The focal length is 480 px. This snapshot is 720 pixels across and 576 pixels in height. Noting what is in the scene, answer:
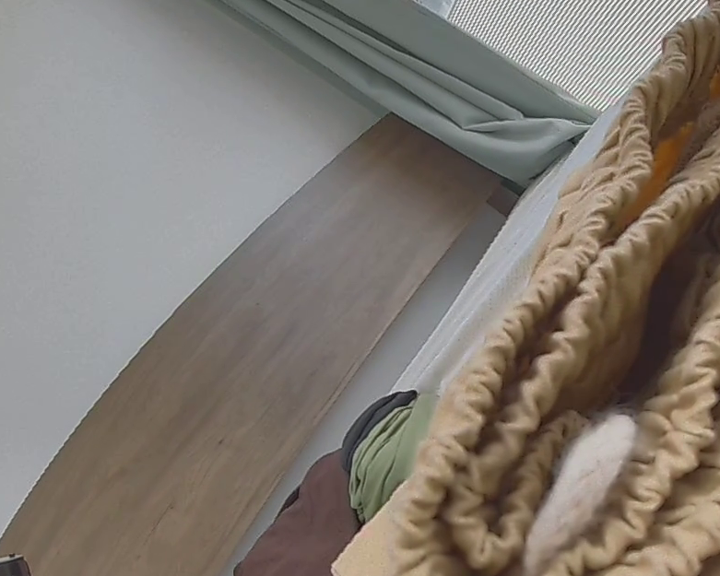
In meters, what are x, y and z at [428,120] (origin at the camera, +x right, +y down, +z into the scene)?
(0.160, -0.436, 1.214)

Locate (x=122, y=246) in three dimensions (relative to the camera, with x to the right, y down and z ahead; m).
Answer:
(-0.558, -0.095, 1.130)

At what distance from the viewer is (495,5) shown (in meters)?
1.025

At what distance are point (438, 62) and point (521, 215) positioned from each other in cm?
47.1

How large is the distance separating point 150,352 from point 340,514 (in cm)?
70.7

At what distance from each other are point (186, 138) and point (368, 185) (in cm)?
50.3

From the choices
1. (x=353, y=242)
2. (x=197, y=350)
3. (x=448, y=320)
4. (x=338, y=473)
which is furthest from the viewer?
(x=353, y=242)

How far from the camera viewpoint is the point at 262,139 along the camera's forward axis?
1306 mm

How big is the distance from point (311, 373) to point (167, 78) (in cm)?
96.1

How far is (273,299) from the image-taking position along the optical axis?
1086 mm

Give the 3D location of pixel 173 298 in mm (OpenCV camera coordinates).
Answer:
(-414, 20, 1091)

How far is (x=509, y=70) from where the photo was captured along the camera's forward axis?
3.475 feet

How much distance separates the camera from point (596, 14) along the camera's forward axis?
2.897 ft

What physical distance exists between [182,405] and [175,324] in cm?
16.9

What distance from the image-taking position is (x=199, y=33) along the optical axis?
4.776ft

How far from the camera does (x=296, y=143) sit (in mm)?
1313

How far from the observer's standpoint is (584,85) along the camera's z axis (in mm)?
1016

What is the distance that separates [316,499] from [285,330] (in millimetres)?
573

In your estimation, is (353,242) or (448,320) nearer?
(448,320)

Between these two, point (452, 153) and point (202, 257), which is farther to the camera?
point (452, 153)

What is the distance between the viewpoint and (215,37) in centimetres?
145.4

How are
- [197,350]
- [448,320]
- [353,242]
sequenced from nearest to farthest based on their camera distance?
1. [448,320]
2. [197,350]
3. [353,242]

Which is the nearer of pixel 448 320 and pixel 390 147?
pixel 448 320
